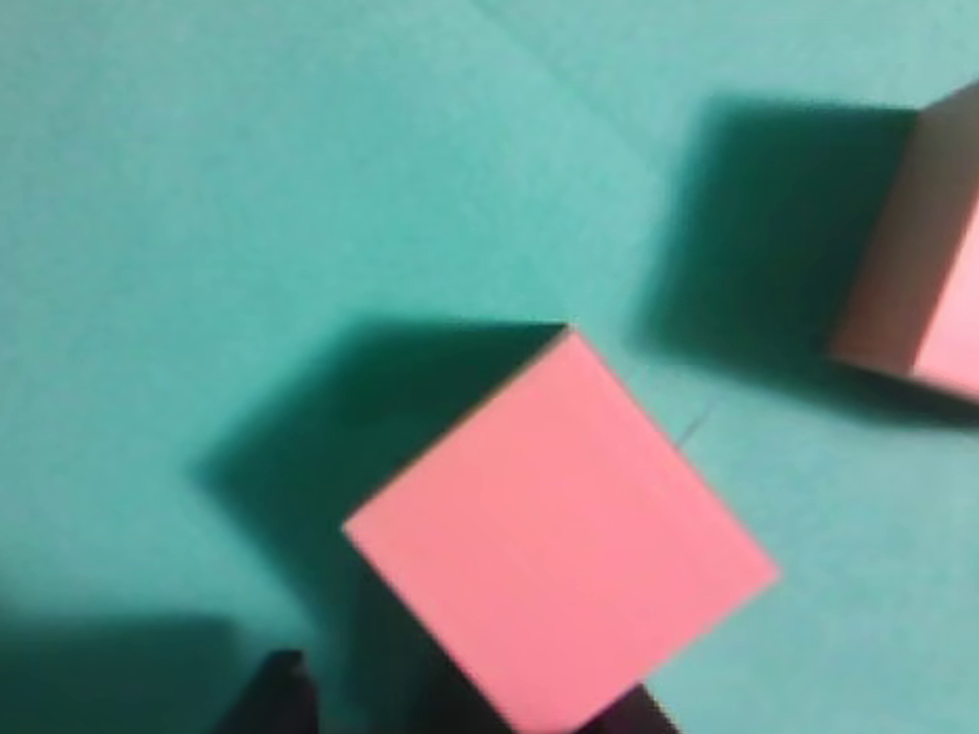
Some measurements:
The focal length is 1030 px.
Input: Tell me the distance from the camera to the pink cube near column 562, row 550.
Output: Approximately 99 millimeters.
Input: will need to grip the pink cube near column 562, row 550, how wide is it
Output: Approximately 29 millimeters.
